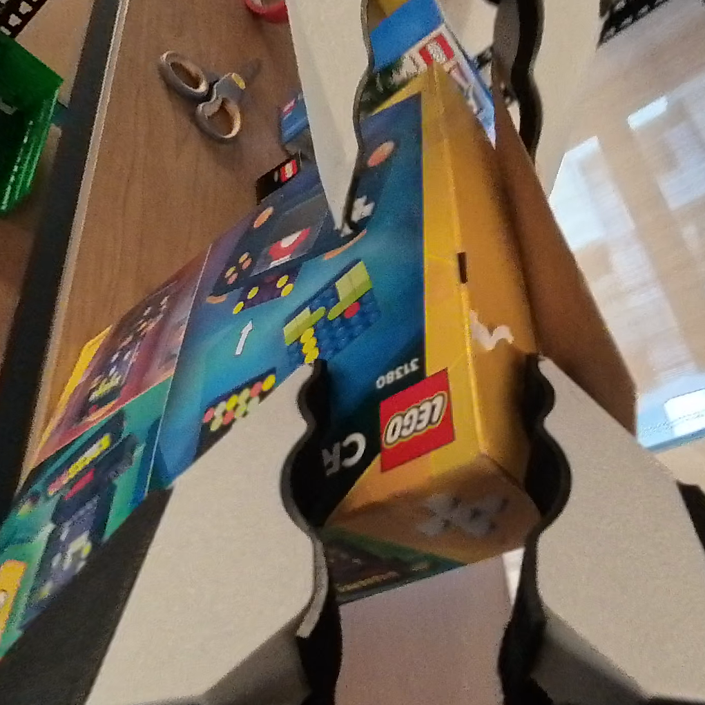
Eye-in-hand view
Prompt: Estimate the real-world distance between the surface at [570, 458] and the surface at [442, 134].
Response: about 12.9 centimetres

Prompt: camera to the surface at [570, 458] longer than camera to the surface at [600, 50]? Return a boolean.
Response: false

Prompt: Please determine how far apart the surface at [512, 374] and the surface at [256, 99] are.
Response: about 64.9 centimetres

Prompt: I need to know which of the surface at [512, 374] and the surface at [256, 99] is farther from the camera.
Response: the surface at [256, 99]

